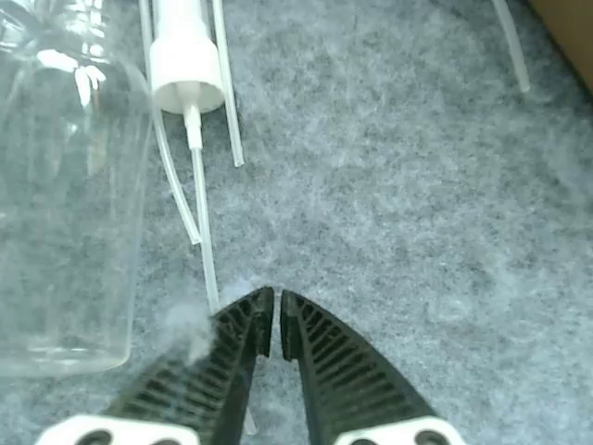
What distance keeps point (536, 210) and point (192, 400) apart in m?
0.12

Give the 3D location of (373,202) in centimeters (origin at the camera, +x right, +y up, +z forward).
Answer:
(2.2, 0.7, 14.0)

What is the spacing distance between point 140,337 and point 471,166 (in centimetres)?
12.3

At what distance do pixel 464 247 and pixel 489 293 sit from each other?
1.6cm

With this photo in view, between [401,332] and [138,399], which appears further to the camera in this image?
[401,332]

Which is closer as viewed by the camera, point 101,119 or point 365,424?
point 365,424

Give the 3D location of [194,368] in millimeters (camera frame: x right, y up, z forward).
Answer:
(-25, -32, 91)

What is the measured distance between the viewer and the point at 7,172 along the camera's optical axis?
14.6 cm

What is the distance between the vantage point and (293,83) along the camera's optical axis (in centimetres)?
14.6

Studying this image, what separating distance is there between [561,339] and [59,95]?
18.8 centimetres

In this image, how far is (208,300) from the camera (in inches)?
5.42

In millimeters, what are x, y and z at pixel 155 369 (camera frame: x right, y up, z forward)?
(-33, -31, 90)

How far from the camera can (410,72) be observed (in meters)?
0.14

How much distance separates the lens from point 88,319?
137mm

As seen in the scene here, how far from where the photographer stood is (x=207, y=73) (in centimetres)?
13.1

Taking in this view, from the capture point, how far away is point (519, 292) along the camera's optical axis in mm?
134

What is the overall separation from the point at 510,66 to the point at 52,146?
162mm

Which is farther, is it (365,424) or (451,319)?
(451,319)

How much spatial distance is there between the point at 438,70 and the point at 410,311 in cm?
8.3

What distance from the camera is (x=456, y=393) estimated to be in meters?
0.13

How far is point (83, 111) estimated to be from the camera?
5.84 inches
